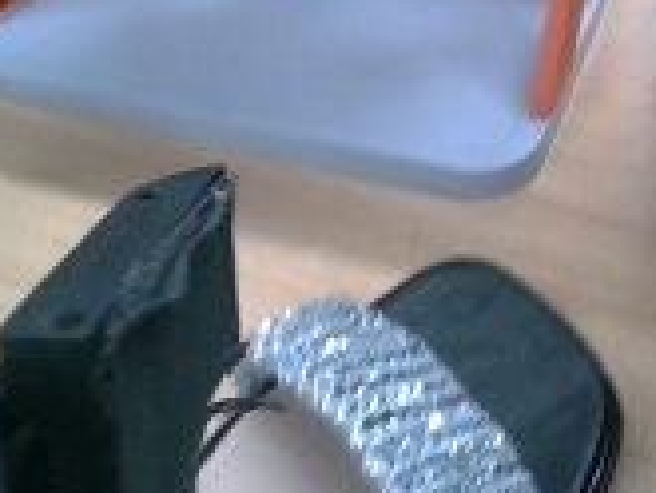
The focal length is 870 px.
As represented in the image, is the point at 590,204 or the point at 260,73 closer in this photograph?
the point at 590,204

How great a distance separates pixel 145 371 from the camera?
76 millimetres

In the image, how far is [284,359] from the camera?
0.630 feet

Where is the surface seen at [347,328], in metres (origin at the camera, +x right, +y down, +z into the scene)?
(0.005, 0.018, 0.195)

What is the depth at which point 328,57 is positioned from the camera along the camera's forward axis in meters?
0.324

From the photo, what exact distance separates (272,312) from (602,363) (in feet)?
0.316

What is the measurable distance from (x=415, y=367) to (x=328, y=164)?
12.6 centimetres

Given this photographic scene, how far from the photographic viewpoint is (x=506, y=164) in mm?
269

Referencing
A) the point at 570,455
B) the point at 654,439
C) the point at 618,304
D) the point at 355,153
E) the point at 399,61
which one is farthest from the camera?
the point at 399,61

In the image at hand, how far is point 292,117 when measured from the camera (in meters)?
0.302

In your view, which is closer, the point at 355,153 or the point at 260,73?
the point at 355,153

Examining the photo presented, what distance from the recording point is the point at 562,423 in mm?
194

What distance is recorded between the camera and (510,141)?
0.275 metres

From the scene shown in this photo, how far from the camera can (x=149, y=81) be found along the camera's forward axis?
0.328 metres

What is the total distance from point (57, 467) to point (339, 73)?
25.8cm

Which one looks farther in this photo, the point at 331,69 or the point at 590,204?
the point at 331,69

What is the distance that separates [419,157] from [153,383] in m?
0.210

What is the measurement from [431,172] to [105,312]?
0.215m

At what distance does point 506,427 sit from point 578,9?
15.7 centimetres

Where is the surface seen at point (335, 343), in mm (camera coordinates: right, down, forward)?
(2, 21, 190)

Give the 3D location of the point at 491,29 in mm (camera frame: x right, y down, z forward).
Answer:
(63, -84, 324)

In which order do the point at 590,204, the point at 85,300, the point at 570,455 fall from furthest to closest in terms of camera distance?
1. the point at 590,204
2. the point at 570,455
3. the point at 85,300

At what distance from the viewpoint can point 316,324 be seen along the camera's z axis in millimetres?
198
